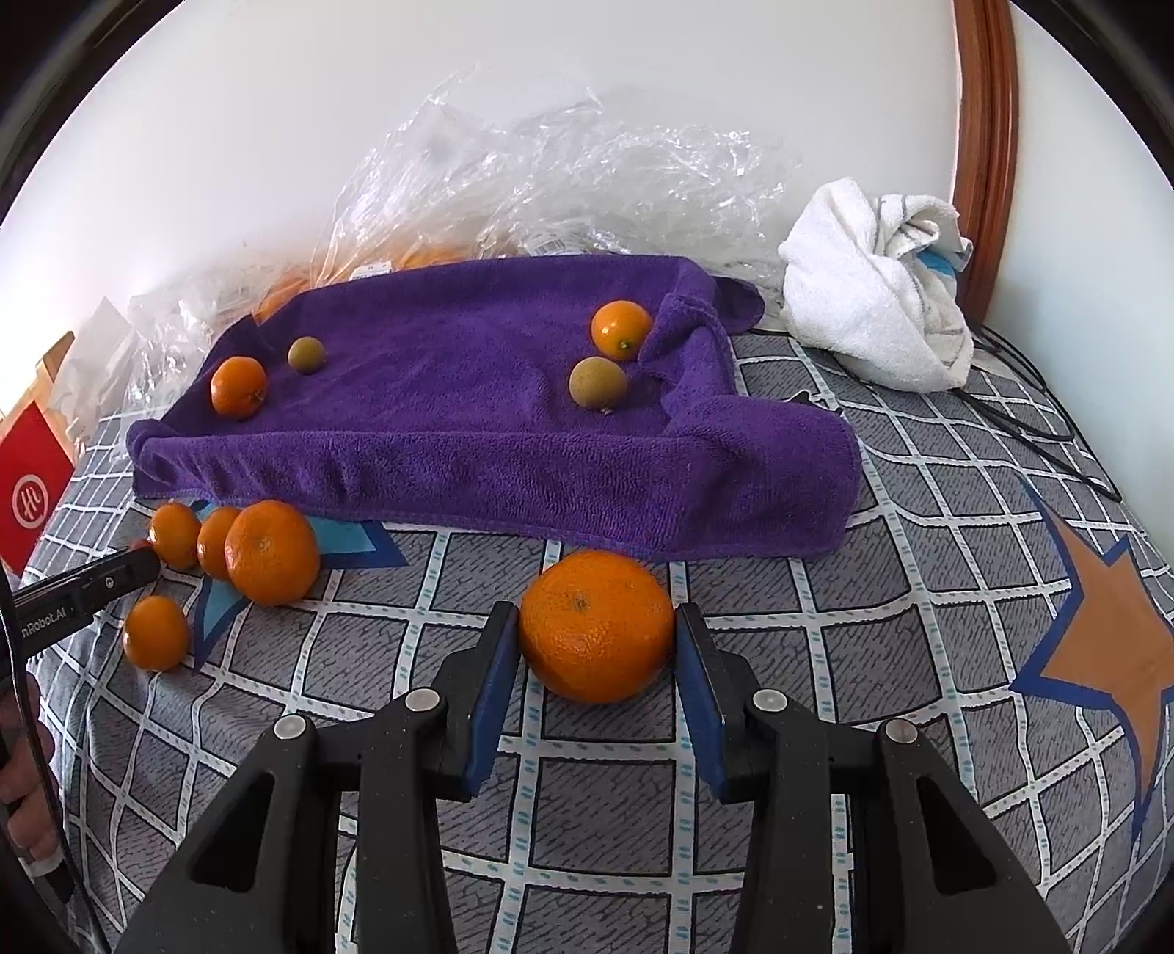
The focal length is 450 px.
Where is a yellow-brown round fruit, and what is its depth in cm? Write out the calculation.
Position in the image: (596, 382)
Endpoints: (569, 383), (626, 383)
Span in pixels = 626 - 569 = 57 px
Actual span ≈ 2.6 cm
Depth = focal length * actual span / span in pixels = 450 * 2.6 / 57 = 20.5 cm
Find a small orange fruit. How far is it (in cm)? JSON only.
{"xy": [596, 617], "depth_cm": 10.3}
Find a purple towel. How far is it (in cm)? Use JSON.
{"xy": [438, 412], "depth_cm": 21.3}
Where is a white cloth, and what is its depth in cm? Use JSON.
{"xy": [862, 296], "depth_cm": 19.5}
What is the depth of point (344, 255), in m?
0.345
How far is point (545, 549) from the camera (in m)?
0.157
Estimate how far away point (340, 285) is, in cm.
30.1
